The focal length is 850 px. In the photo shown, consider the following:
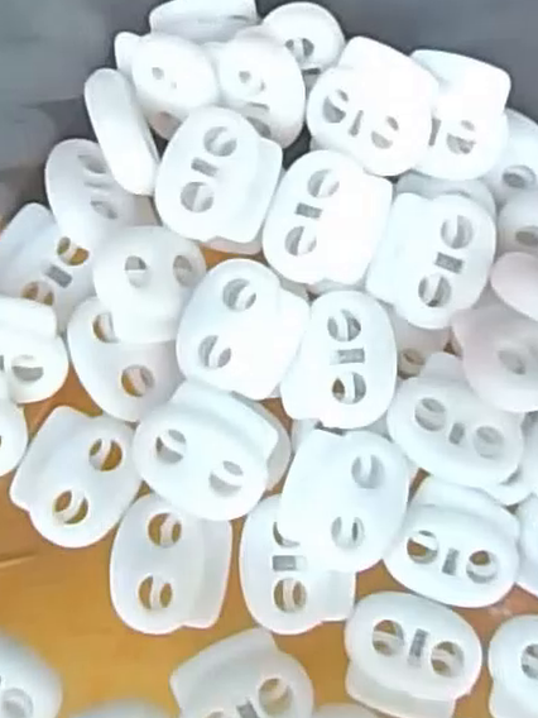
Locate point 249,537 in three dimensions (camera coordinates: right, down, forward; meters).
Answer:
(-0.003, 0.029, 0.138)

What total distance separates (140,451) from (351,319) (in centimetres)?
4.0

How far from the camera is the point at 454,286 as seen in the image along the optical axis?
142 mm

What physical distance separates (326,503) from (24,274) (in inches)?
2.49

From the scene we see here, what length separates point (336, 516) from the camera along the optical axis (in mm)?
133

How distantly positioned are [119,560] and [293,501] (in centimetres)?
3.0

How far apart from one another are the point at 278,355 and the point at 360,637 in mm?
47

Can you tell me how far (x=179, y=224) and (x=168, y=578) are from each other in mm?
58

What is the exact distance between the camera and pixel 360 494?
133mm

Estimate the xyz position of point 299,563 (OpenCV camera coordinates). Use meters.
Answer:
(0.005, 0.033, 0.138)

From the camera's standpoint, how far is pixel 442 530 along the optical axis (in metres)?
0.14

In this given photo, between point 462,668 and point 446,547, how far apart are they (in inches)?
0.75

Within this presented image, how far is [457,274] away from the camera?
14.2 cm

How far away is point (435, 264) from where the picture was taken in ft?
0.47

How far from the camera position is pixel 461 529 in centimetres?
14.1

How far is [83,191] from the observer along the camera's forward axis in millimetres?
139

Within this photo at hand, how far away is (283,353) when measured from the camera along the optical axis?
137 mm

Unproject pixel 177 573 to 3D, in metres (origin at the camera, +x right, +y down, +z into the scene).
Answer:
(-0.015, 0.034, 0.134)
